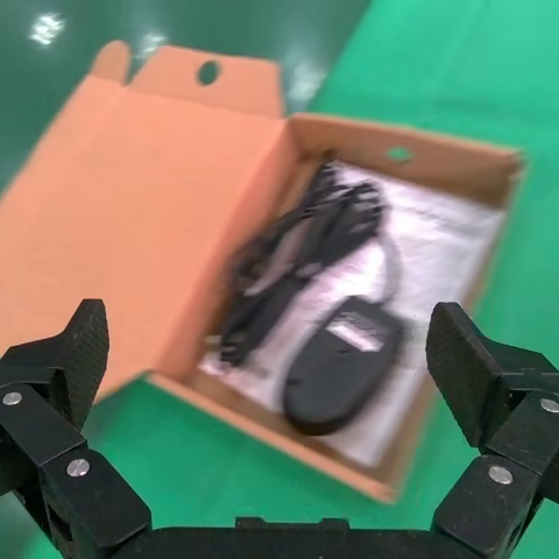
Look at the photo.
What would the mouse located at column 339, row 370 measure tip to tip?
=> 0.101 m
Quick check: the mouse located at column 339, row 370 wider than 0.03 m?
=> yes
